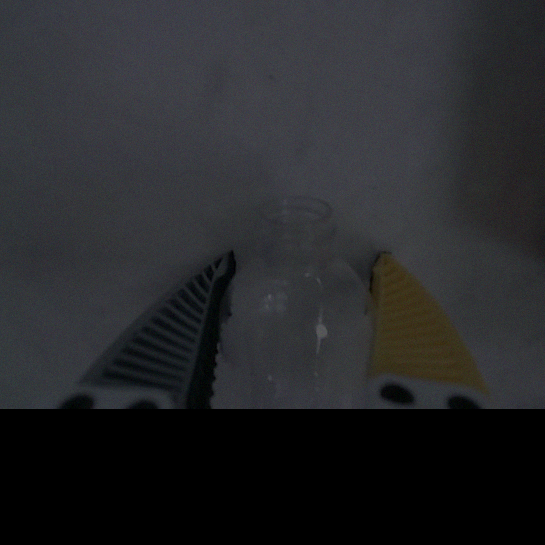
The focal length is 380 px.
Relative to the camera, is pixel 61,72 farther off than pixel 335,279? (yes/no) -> No.
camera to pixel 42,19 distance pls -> Around 9.8 centimetres.
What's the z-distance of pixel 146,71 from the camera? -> Around 10.1 centimetres.
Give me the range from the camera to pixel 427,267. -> Around 11.9 centimetres.
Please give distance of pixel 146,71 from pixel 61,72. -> Around 2.3 centimetres.
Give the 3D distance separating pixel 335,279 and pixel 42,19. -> Around 11.1 centimetres.
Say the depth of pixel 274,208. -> Around 11.4 centimetres.
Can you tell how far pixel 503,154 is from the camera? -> Around 10.6 centimetres.
